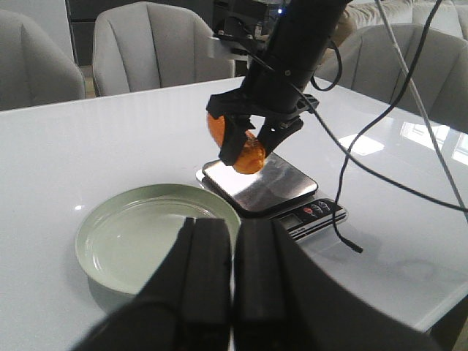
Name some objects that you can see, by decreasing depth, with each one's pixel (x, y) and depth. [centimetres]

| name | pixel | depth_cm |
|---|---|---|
| gray upholstered chair | [139, 46] | 119.9 |
| gray upholstered chair | [371, 67] | 114.9 |
| gray upholstered chair | [34, 71] | 100.2 |
| black digital kitchen scale | [280, 191] | 51.4 |
| light green plate | [123, 240] | 44.4 |

